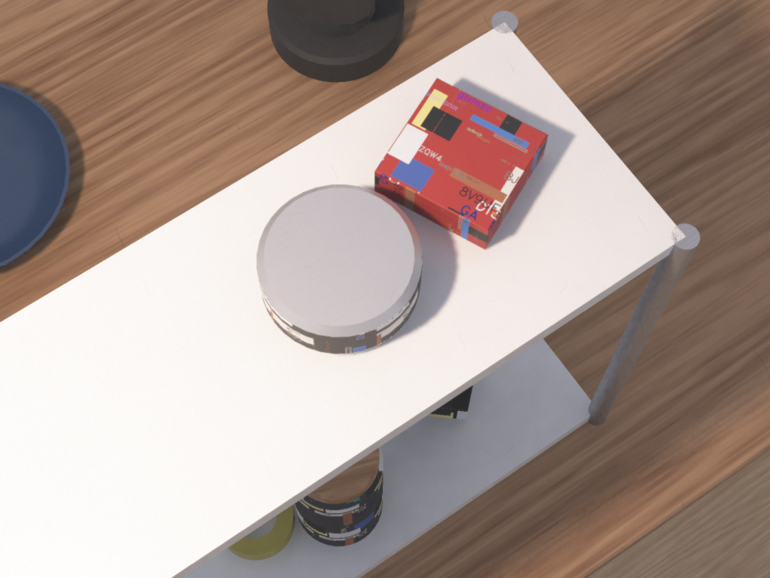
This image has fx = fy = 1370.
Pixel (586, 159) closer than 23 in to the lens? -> Nope
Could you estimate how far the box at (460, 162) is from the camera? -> Its depth is about 28.7 in.
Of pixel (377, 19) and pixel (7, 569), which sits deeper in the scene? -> I think pixel (377, 19).
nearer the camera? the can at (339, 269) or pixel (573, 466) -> The can at (339, 269).
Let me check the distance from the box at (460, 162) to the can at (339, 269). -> I get 3.6 in.
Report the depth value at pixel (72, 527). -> Close to 26.7 in.
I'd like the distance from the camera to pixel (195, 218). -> 29.3 in from the camera.
